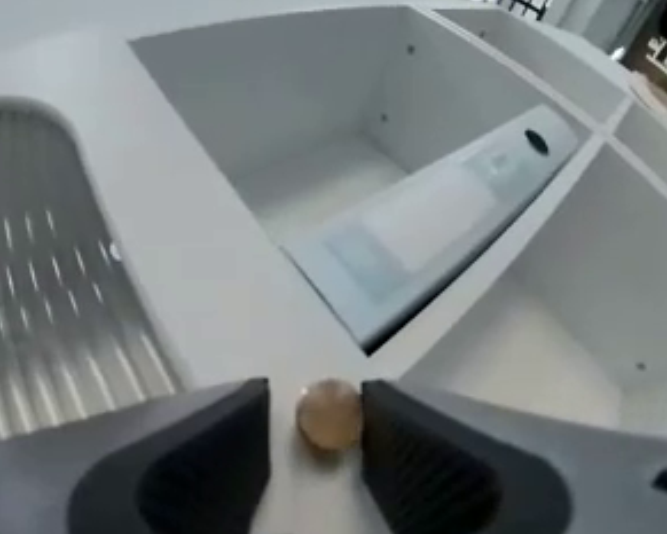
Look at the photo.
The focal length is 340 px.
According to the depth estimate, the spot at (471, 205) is 20.0 cm from the camera.
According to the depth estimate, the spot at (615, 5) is 276.6 cm from the camera.
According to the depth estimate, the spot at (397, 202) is 18.6 cm from the camera.
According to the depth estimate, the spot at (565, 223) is 40.3 cm from the camera.
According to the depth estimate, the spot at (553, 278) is 45.6 cm from the camera.
